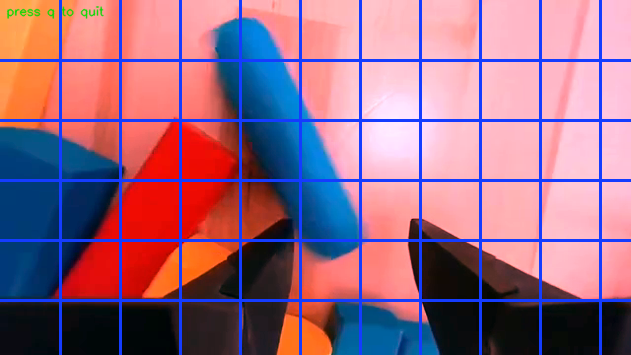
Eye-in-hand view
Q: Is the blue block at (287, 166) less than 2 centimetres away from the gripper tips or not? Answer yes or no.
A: no
